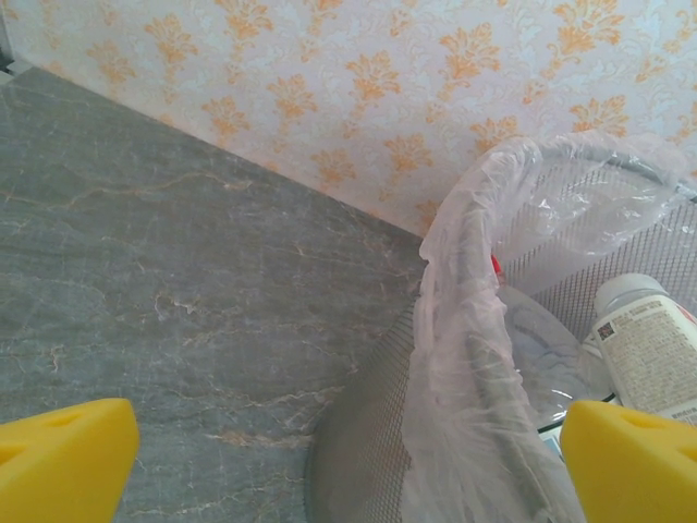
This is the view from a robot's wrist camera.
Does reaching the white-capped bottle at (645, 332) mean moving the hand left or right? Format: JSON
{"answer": "right"}
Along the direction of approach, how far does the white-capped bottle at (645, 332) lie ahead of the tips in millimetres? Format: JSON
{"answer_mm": 117}
